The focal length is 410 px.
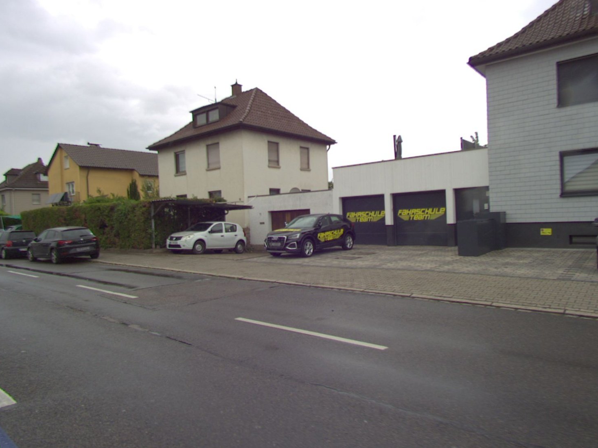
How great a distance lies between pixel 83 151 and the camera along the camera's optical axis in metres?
42.5

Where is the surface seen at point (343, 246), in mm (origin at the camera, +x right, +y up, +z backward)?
(1782, -902, -16298)

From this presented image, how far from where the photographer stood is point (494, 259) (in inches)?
455

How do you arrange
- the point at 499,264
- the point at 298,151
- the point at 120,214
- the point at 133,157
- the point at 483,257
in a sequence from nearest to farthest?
the point at 499,264 < the point at 483,257 < the point at 120,214 < the point at 298,151 < the point at 133,157

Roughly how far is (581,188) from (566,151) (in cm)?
125

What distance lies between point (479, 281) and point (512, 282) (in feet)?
2.07

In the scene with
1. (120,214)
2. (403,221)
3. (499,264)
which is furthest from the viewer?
(120,214)

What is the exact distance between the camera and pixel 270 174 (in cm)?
2461

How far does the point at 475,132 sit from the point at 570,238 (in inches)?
700

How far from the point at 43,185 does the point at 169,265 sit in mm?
49500

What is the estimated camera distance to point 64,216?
24.2 meters

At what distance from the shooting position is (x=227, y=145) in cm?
2376

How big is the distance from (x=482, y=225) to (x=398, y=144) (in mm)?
7963

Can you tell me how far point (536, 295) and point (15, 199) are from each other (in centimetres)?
5965

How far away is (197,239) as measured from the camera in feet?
58.3

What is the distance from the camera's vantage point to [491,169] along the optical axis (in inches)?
563

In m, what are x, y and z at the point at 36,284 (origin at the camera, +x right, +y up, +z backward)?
(-7.14, -1.60, -11.17)

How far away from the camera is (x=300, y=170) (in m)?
26.8

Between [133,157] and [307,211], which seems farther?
[133,157]

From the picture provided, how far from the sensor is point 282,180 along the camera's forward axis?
2542 cm

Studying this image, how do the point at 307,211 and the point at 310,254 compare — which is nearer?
the point at 310,254

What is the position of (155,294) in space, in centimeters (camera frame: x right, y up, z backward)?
(-666, -318, -1895)

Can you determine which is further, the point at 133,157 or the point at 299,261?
the point at 133,157
